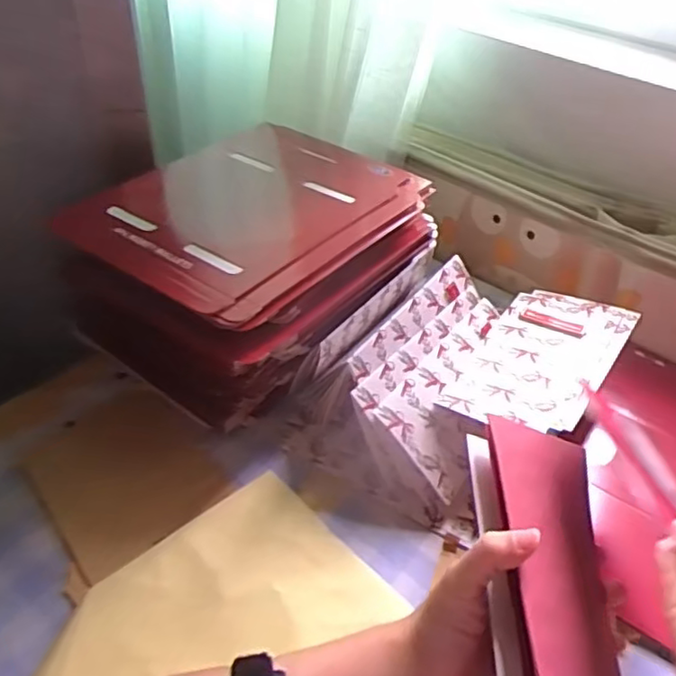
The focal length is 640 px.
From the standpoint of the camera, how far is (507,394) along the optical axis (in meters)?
0.489

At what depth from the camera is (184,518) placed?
0.487m

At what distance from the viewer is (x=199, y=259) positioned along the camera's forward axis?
48.5cm

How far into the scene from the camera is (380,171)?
59.8cm

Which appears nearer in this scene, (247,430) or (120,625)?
(120,625)

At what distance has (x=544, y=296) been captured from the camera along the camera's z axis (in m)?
0.591

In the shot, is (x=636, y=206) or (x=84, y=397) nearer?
(x=84, y=397)

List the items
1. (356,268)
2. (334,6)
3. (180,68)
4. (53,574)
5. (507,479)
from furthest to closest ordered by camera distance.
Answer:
1. (180,68)
2. (334,6)
3. (356,268)
4. (53,574)
5. (507,479)

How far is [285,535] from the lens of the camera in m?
0.482

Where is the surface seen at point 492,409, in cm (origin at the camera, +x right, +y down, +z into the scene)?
(11.7, 5.1, 48.2)

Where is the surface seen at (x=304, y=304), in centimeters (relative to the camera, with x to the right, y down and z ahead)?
(-2.4, -2.8, 49.1)

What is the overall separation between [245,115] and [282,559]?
54.3cm

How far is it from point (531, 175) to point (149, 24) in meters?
0.660

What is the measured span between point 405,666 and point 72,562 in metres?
0.233

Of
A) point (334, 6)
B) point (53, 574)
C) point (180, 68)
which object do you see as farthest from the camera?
point (180, 68)

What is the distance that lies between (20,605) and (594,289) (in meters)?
0.535

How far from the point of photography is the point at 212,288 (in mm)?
483

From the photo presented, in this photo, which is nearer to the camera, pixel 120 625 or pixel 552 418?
pixel 120 625

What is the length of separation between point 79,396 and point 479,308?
0.344 metres

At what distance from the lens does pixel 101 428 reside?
0.544 metres

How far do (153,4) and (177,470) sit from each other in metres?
0.789

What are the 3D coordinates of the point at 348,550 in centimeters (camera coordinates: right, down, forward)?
(1.0, 14.7, 48.3)

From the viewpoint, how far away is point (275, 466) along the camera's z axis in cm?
52.1
